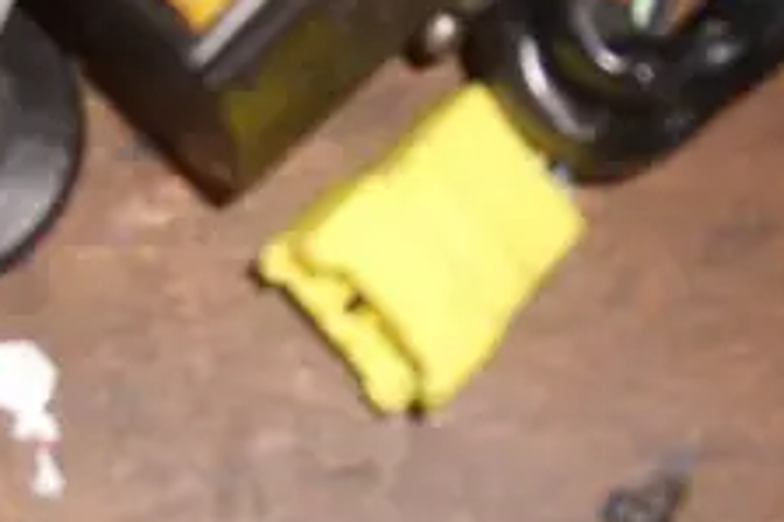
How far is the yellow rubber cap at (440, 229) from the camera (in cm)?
25.0
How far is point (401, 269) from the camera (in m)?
0.24
